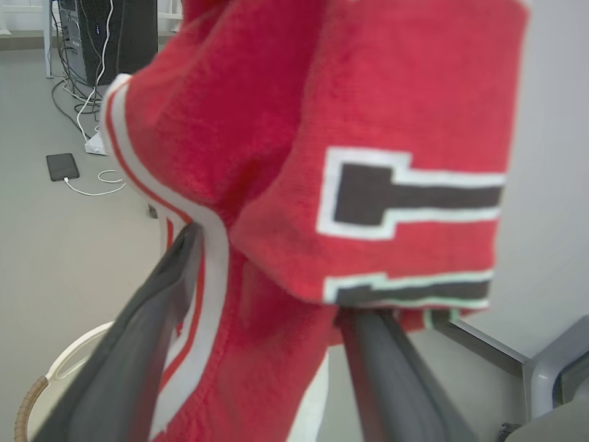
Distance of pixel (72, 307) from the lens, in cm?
56.4 cm.
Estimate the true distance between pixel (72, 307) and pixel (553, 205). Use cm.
90.6 cm.
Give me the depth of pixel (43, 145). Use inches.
39.4 in.
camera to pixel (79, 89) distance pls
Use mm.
1444 mm.
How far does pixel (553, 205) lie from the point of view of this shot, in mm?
527 mm.
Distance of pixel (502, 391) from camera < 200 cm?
Yes.
